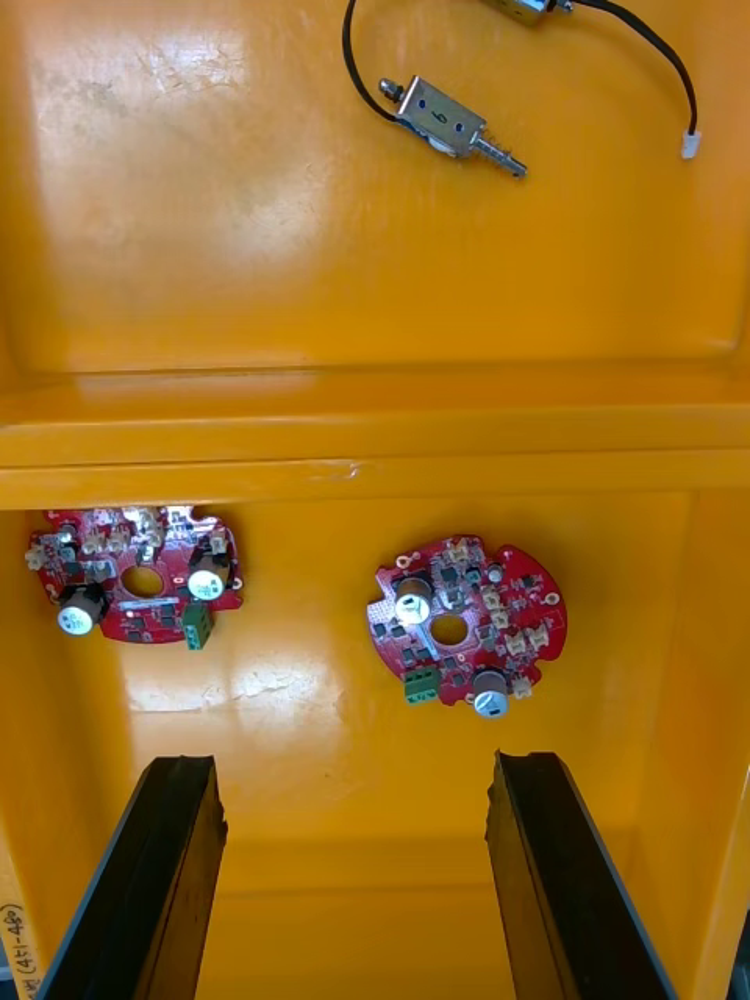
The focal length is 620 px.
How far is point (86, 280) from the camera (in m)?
0.24
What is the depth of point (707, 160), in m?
0.23
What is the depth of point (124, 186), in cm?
23.2
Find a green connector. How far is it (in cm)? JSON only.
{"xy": [414, 685], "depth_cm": 29.4}
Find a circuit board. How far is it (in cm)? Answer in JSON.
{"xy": [449, 619], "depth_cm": 29.1}
